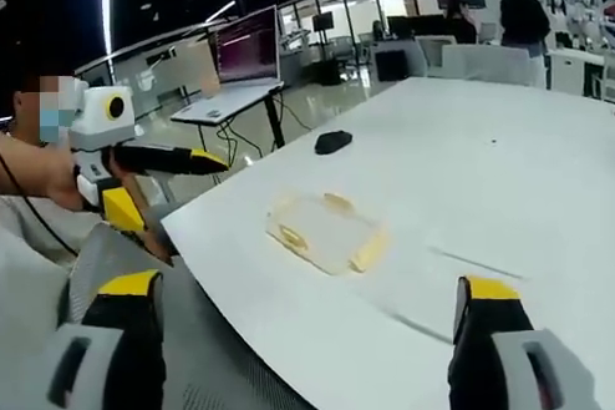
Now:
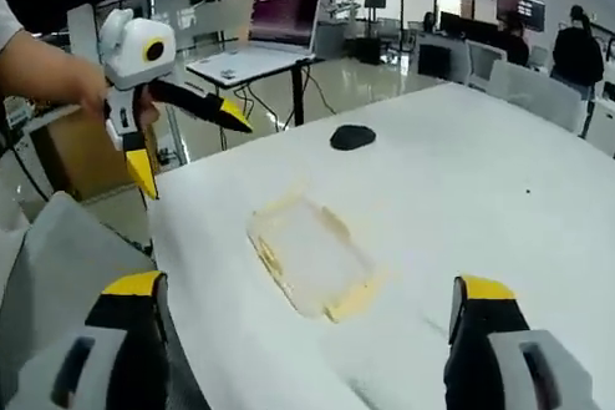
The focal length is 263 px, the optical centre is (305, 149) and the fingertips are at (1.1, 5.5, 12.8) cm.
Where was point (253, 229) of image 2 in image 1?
[271, 227]
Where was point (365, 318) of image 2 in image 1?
[384, 262]
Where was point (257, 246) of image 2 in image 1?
[278, 236]
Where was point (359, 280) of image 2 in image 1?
[371, 236]
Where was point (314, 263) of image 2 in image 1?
[330, 235]
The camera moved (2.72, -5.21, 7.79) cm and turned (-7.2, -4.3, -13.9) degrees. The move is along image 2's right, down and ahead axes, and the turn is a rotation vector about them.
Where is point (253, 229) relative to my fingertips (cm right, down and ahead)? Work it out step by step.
Match in image 1: (271, 227)
Lens distortion: small
Without the rotation = (271, 227) rotated by (7.2, 4.3, 13.9) degrees = (278, 184)
Shift in y = 184 - 229 = -45 px
Pixels from centre = 184 - 149 = 35 px
Depth = (focal length · move down - pixels from centre · move ahead) / shift = (263 · (-5.21) - 35 · 7.79) / (-45) = (-1370.23 - 272.65) / (-45) = -1642.88 / (-45) = 36.5 cm
Right of the camera ≈ -7.6 cm
Down from the camera ≈ 11.7 cm
Offset = (right, down, depth) - fingertips = (-7.6, 11.7, 36.5) - (1.1, 5.5, 12.8) = (-8.7, 6.2, 23.7) cm
Would closing now pinch that exact spot? no
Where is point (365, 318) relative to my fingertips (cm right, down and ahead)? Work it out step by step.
Match in image 1: (384, 262)
Lens distortion: too large to triangulate
Estimated depth ≈ 23.4 cm
Right of the camera ≈ 6.4 cm
Down from the camera ≈ 18.1 cm
Offset = (right, down, depth) - fingertips = (6.4, 18.1, 23.4) - (1.1, 5.5, 12.8) = (5.3, 12.6, 10.6) cm
Would closing now pinch that exact spot? no
